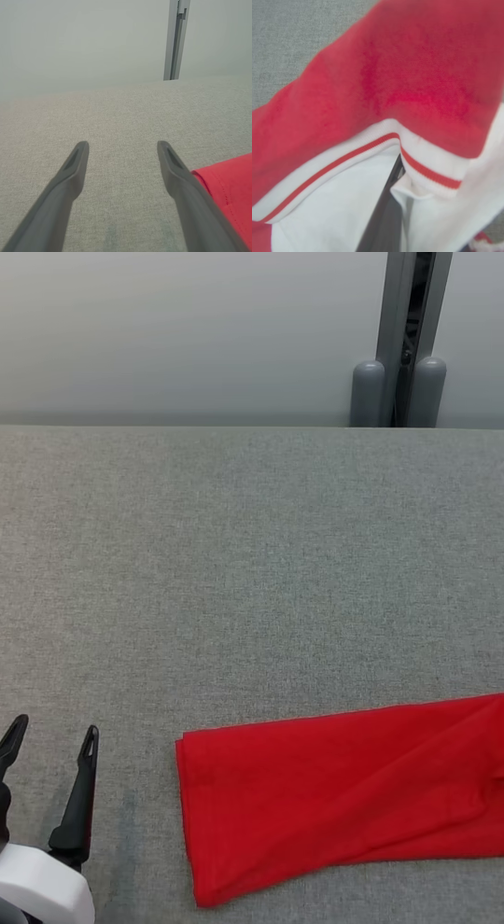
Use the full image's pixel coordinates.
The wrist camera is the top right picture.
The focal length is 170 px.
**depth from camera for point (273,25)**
The camera is 0.183 metres from point (273,25).

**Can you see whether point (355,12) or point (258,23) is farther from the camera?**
Point (258,23) is further away.

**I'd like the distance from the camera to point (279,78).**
Its depth is about 0.159 metres.

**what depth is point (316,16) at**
0.170 metres or so.

